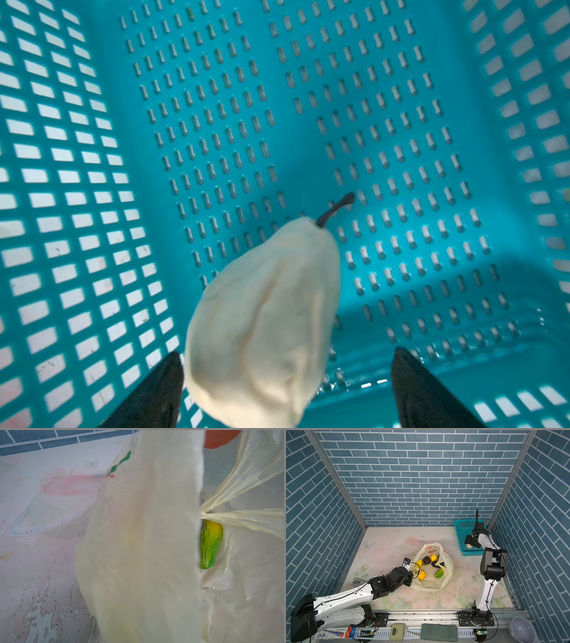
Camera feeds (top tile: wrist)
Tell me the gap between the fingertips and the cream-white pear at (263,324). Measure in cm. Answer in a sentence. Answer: The cream-white pear at (263,324) sits 1.3 cm from the gripper's fingertips.
